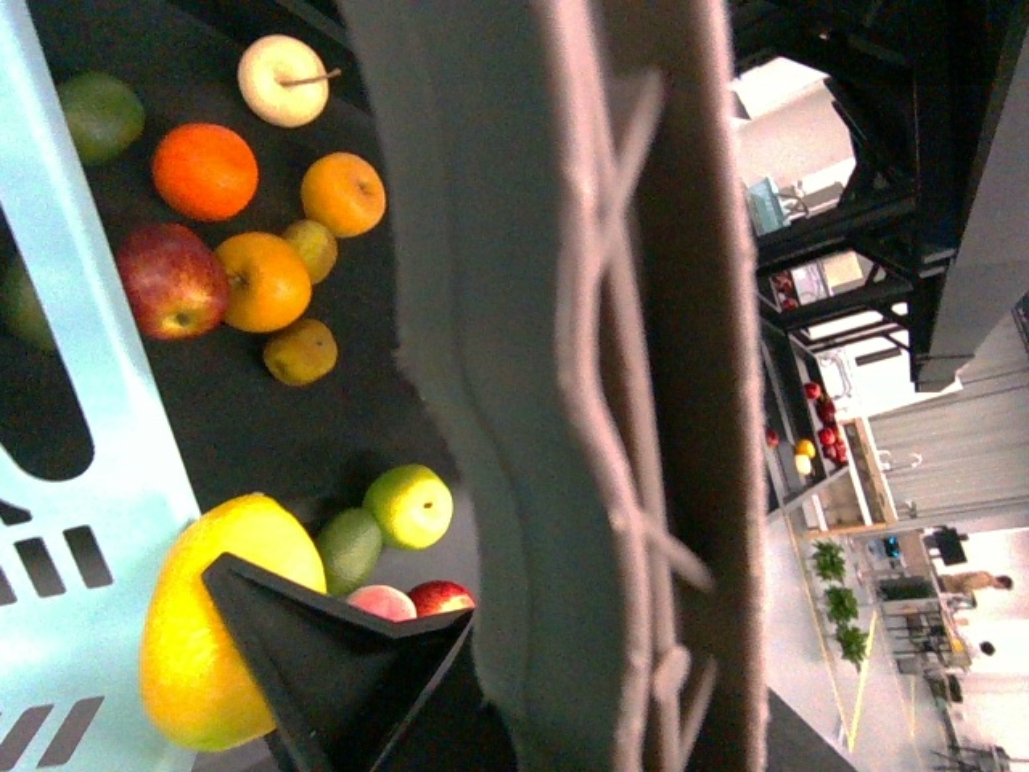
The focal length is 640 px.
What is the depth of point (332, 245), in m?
0.603
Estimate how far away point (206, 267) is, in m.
0.449
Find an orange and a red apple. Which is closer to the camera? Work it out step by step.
Orange: pixel (204, 164), depth ≈ 48.5 cm
Red apple: pixel (172, 277), depth ≈ 43.3 cm
Depths: 43.3 < 48.5
Answer: red apple
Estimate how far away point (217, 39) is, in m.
0.604
